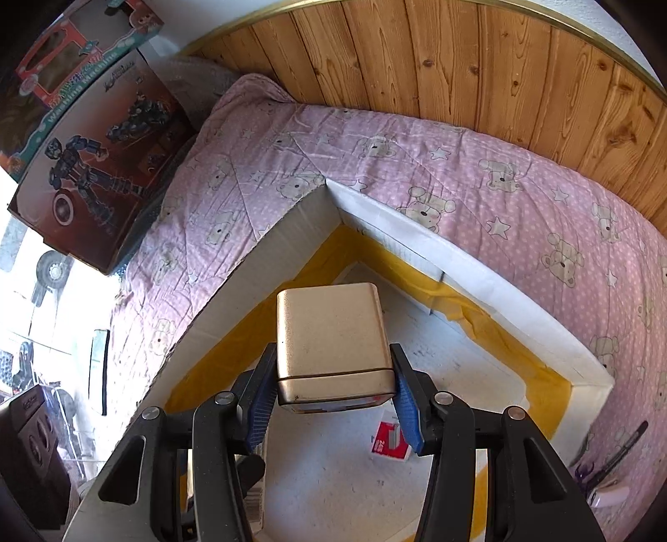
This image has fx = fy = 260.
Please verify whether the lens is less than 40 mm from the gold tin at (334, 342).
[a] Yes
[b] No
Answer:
[b]
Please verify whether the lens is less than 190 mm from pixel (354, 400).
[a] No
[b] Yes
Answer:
[b]
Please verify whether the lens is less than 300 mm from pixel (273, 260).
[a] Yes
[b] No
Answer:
[a]
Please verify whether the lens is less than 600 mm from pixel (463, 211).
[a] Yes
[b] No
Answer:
[a]
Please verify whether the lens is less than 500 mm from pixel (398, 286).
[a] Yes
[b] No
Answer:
[a]
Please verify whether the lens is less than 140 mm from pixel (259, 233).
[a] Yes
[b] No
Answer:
[b]
